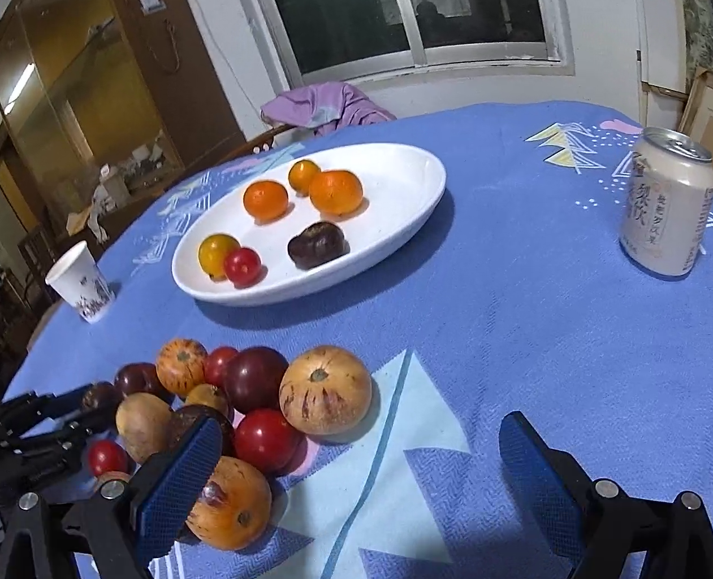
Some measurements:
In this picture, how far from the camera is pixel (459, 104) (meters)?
Around 1.136 meters
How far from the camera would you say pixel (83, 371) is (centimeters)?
Around 27.4 centimeters
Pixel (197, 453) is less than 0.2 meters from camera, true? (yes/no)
Yes
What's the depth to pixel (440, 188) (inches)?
Around 9.7 inches
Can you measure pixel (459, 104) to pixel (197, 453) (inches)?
Around 53.5 inches
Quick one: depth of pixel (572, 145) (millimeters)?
Around 317 millimeters
